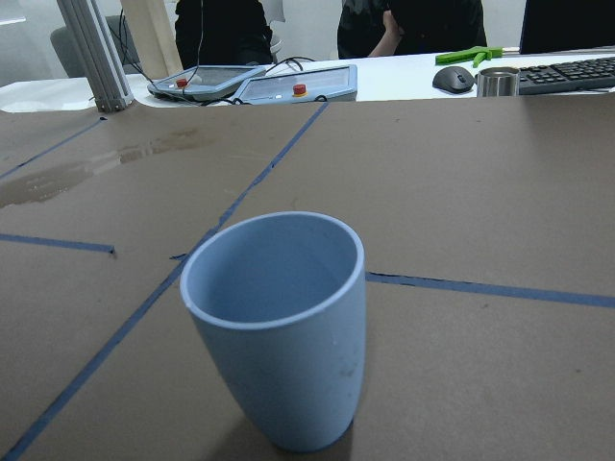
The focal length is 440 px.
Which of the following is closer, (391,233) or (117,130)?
(391,233)

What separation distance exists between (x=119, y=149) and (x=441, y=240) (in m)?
0.498

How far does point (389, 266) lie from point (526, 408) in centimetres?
13.8

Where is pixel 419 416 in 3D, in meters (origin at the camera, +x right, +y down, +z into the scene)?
(0.058, 0.099, 0.235)

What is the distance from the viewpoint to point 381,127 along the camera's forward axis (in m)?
0.580

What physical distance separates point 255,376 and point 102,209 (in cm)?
38.0

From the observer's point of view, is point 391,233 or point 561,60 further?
point 561,60

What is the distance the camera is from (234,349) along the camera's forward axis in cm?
17.4

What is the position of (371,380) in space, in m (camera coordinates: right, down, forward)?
(0.036, 0.088, 0.257)

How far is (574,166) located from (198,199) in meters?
0.379

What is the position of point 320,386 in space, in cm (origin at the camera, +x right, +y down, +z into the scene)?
(0.5, 6.7, 19.0)

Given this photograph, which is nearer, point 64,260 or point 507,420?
point 507,420

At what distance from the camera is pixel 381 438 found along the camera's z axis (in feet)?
0.746

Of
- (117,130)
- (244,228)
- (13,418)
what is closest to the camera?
(244,228)

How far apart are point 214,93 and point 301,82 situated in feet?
0.739

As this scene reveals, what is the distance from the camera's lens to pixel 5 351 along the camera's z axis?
31.9cm

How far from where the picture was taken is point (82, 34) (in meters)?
0.731

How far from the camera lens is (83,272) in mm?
392

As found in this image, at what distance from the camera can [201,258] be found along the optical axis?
199 millimetres

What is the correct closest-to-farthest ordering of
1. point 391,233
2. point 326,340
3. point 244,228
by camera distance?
1. point 326,340
2. point 244,228
3. point 391,233

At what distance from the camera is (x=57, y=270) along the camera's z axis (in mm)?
400

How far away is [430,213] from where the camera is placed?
15.49 inches

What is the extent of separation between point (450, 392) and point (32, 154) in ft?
2.315
